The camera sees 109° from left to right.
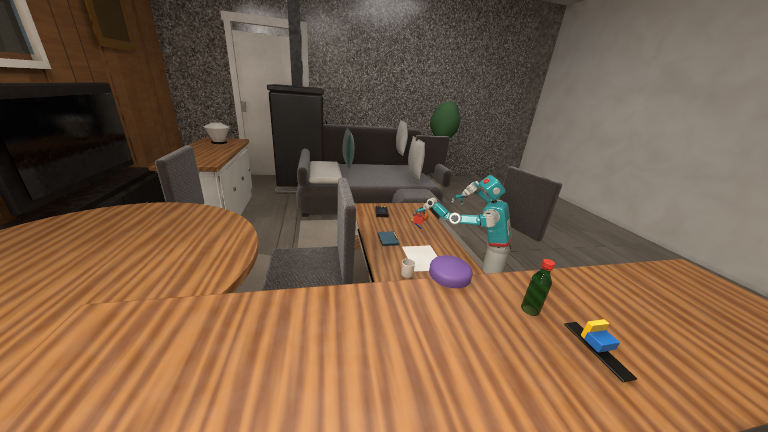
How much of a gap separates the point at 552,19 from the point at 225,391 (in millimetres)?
6411

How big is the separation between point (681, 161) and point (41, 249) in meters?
5.42

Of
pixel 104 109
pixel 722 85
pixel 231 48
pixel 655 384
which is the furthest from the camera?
pixel 231 48

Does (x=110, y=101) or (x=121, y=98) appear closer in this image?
(x=110, y=101)

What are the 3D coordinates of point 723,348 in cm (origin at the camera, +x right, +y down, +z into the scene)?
(96.3, 37.6, 78.4)

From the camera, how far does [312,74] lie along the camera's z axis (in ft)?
14.10

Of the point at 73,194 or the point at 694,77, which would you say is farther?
the point at 694,77

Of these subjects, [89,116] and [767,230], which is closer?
[89,116]

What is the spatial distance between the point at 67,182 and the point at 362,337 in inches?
103.93

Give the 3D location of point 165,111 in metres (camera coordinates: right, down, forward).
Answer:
(-3.058, -1.463, 3.869)

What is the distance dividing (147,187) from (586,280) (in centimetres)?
351.5

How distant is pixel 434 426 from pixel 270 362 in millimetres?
379

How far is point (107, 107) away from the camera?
7.874 ft

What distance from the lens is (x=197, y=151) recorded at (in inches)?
110.22

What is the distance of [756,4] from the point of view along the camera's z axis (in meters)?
2.66

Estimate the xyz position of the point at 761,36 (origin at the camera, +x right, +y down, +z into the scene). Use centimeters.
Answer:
(359.5, -170.9, 263.3)

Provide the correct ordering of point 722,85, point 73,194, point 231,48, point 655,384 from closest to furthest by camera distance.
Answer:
point 655,384
point 73,194
point 722,85
point 231,48

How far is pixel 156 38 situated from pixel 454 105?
4.16 meters

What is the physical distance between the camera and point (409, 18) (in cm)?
425.4

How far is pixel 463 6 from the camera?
4.34m

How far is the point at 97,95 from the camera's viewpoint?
2.29 m

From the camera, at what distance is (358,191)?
11.090 ft

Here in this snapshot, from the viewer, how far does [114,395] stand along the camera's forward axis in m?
0.55
